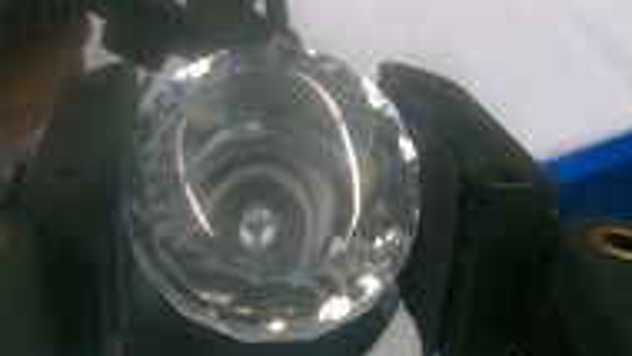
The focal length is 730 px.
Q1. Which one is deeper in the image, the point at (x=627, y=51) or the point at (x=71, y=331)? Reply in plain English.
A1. Of the point at (x=71, y=331) and the point at (x=627, y=51), the one with the larger depth is the point at (x=627, y=51).

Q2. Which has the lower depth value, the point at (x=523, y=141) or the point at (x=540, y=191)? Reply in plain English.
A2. Depth-wise, of the point at (x=523, y=141) and the point at (x=540, y=191), the nearer is the point at (x=540, y=191).

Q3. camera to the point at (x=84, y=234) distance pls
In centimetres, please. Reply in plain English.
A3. In camera coordinates, the point at (x=84, y=234) has a depth of 7.2 centimeters.

